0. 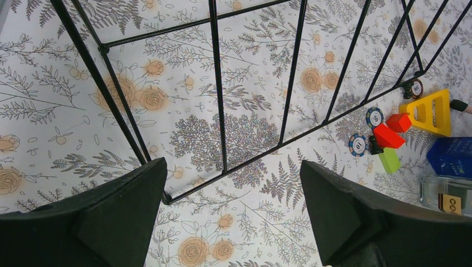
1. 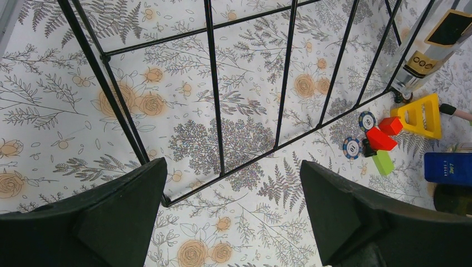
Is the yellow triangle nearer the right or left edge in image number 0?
right

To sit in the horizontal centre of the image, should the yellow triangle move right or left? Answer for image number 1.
left

